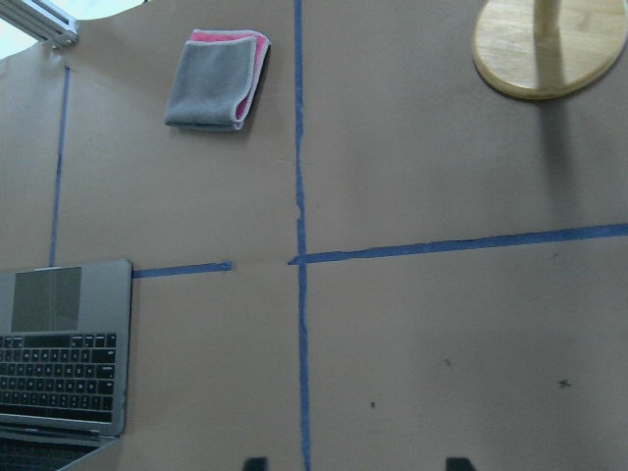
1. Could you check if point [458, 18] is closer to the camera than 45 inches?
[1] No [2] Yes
2
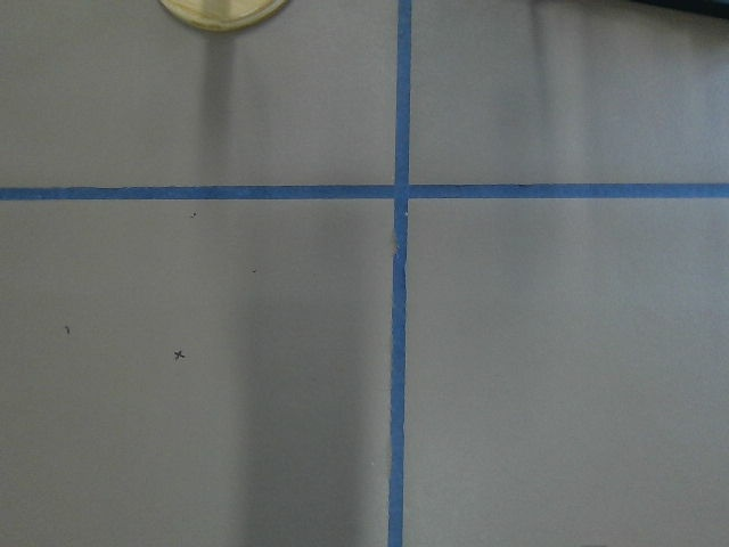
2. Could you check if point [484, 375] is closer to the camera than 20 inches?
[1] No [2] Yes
2
